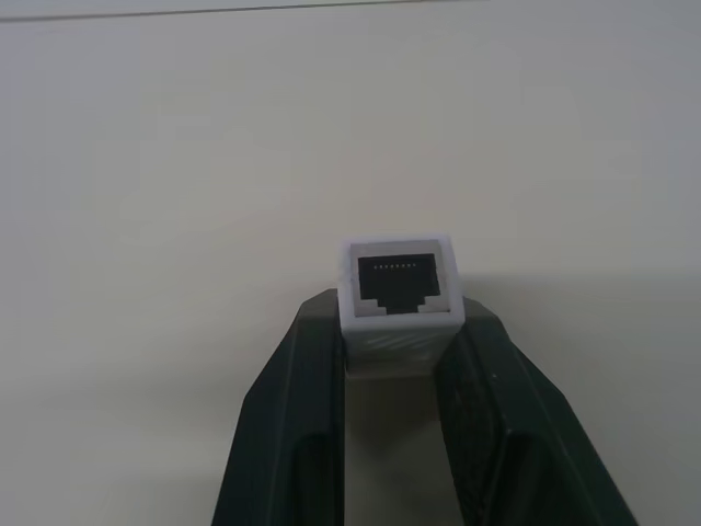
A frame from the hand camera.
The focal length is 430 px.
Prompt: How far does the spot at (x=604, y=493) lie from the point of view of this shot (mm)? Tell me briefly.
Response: Roughly 54 millimetres from the viewpoint.

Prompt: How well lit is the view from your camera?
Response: The light is dim and soft, giving the picture a slightly hazy, low-contrast look.

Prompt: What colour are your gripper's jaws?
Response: Dark, nearly black green

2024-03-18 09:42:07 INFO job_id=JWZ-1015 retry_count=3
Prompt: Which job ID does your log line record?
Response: The job ID in the log line is JWZ-1015.

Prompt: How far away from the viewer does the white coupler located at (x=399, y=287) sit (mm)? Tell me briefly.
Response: 74 millimetres from the camera.

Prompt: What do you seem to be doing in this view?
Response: Gripping a small network connector

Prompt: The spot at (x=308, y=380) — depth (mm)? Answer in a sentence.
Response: It's roughly 63 millimetres from the lens.

